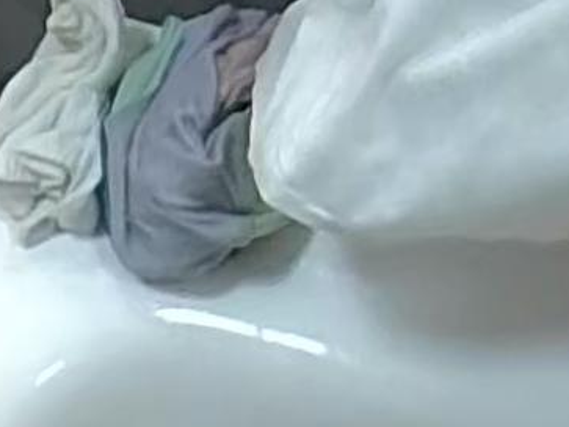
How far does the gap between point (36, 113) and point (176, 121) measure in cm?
7.0

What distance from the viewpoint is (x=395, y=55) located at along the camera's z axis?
33.3 cm

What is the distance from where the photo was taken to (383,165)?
1.104ft

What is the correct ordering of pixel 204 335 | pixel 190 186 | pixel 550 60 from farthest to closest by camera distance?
pixel 204 335 > pixel 190 186 > pixel 550 60

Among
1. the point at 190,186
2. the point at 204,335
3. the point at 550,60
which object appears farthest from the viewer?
the point at 204,335

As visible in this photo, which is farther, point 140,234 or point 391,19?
point 140,234

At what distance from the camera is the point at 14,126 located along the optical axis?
45.3 cm

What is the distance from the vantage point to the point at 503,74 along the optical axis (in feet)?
1.072

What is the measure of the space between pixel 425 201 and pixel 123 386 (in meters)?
0.174

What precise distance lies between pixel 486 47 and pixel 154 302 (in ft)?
0.634

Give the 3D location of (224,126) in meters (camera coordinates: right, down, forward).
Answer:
(-0.022, -0.032, 0.426)

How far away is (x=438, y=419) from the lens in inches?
17.71

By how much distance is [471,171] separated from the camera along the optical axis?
0.331 metres

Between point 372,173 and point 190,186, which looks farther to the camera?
point 190,186

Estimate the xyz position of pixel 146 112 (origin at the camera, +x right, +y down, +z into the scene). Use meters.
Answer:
(-0.052, -0.038, 0.439)

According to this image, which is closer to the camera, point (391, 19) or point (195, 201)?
point (391, 19)

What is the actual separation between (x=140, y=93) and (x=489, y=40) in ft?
0.547

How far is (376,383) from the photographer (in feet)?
1.484

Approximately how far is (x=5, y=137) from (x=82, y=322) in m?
0.079

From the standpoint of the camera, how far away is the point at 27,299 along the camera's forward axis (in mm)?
464

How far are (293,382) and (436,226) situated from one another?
133 mm

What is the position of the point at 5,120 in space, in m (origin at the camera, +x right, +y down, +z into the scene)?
(-0.111, -0.037, 0.459)

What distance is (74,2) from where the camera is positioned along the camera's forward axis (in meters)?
0.475
